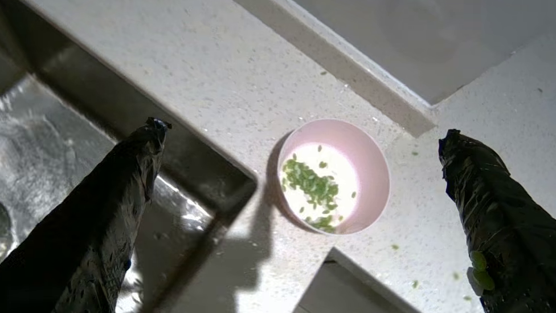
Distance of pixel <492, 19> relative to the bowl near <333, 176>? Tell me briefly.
About 211 mm, straight-line.

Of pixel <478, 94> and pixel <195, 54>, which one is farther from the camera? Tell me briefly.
Pixel <478, 94> sits farther back.

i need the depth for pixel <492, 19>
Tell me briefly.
Approximately 319 mm.

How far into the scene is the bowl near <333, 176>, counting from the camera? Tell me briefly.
The depth is 431 mm.

